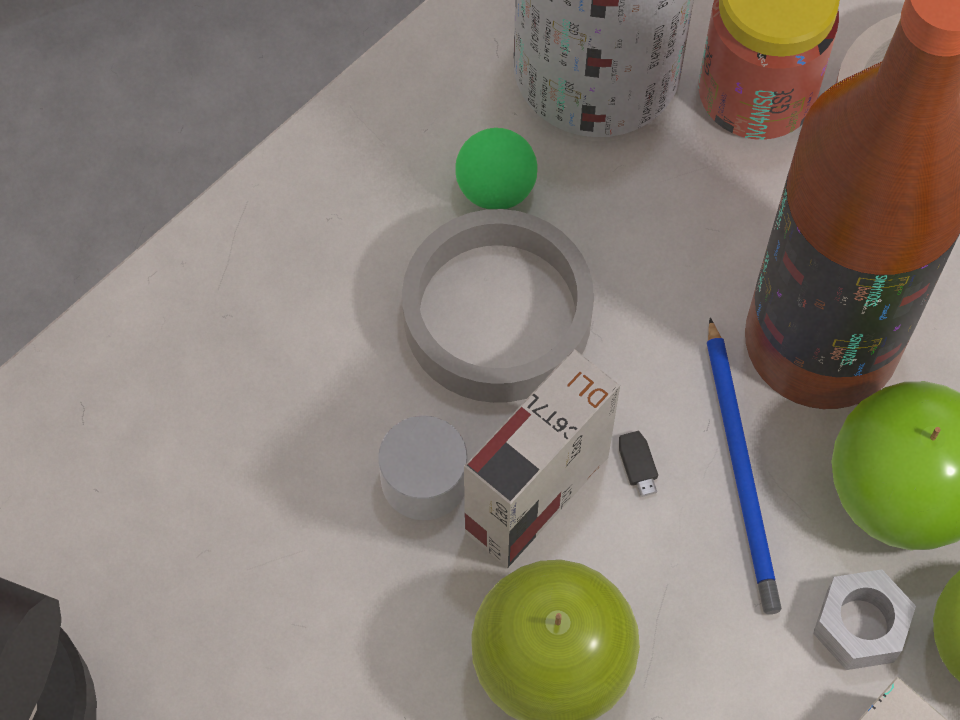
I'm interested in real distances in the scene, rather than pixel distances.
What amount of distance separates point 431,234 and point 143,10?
1.26 m

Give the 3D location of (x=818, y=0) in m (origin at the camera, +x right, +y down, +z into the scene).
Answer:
(0.158, -0.168, 0.987)

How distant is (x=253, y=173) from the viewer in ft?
3.47

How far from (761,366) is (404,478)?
0.18 metres

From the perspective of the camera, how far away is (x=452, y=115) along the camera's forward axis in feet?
3.51

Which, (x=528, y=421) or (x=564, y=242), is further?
(x=564, y=242)

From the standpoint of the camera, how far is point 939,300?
1.03m

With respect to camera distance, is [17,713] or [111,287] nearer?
[17,713]

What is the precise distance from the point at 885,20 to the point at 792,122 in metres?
0.07

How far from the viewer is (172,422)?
100.5 cm

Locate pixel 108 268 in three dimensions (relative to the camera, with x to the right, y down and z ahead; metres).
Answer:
(-0.366, -0.090, 2.082)

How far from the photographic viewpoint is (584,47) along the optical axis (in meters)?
0.98

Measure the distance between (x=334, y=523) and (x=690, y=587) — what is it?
0.17m

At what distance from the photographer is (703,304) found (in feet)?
3.38

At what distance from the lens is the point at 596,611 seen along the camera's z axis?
90.2cm

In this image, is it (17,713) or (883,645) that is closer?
(17,713)

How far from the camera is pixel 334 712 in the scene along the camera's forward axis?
3.119ft
